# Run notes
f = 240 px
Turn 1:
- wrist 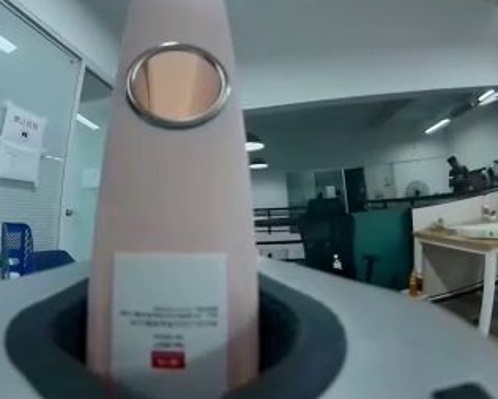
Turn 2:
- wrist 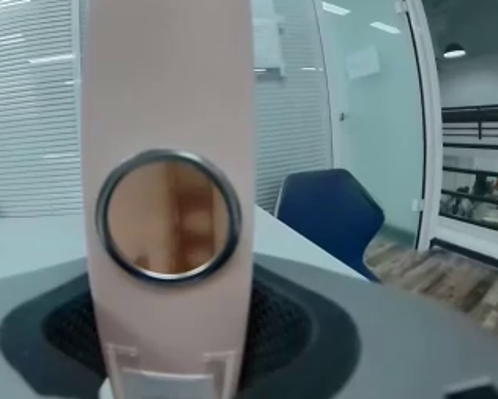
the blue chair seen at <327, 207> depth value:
95 cm
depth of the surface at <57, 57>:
57 cm
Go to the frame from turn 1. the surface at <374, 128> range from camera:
701 cm
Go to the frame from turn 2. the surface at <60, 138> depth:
67 cm
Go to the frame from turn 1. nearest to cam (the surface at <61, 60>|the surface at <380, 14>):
the surface at <61, 60>
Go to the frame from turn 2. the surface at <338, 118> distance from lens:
113 cm
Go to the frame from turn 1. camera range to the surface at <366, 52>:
238 cm
